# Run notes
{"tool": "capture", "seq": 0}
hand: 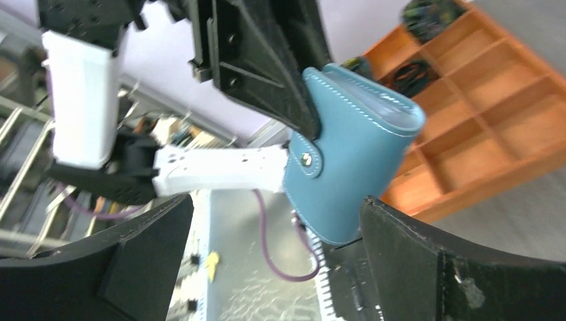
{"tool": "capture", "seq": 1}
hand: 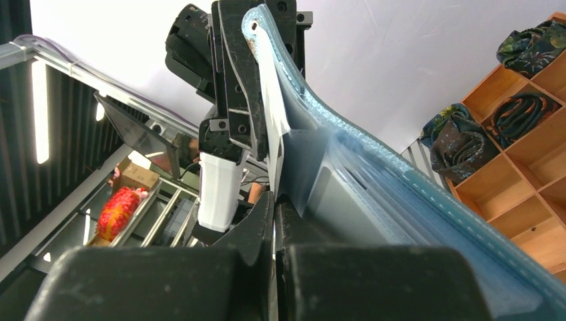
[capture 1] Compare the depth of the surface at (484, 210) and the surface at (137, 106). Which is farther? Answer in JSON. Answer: {"answer": "surface at (137, 106)"}
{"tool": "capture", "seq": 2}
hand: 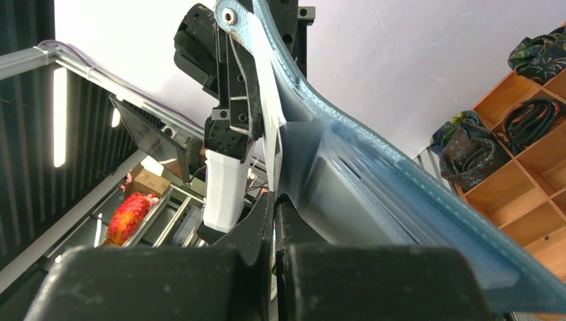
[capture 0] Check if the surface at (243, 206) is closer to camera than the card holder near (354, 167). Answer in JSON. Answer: {"answer": false}
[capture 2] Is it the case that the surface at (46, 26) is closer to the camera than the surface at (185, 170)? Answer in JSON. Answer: {"answer": false}
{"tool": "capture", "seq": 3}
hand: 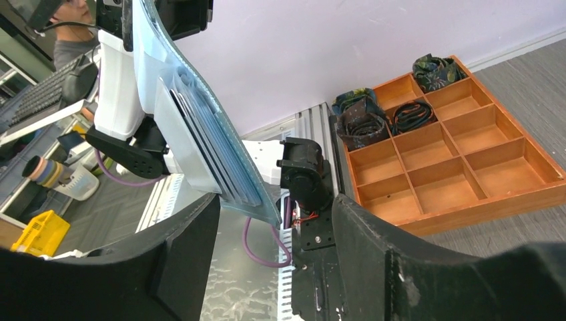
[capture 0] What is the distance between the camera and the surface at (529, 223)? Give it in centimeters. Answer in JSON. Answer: {"answer_cm": 33.1}
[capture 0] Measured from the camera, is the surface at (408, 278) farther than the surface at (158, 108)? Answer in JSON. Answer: {"answer": false}
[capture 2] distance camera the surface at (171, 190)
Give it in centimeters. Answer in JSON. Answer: {"answer_cm": 432.6}
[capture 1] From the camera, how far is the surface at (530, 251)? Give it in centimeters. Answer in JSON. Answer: {"answer_cm": 34.9}
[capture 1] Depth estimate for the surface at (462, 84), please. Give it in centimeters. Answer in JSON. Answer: {"answer_cm": 59.8}
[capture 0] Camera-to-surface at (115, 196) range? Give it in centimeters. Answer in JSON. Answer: {"answer_cm": 38.2}
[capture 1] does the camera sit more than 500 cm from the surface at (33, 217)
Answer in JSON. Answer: {"answer": false}
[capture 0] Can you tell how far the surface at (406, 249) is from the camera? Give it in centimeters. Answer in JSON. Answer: {"answer_cm": 9.3}
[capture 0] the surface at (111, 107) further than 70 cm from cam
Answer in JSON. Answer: {"answer": false}
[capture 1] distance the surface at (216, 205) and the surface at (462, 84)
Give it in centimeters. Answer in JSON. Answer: {"answer_cm": 55.3}
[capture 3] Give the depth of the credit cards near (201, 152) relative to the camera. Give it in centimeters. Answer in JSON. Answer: {"answer_cm": 12.4}
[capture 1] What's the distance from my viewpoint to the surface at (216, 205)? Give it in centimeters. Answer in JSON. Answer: {"answer_cm": 43.2}
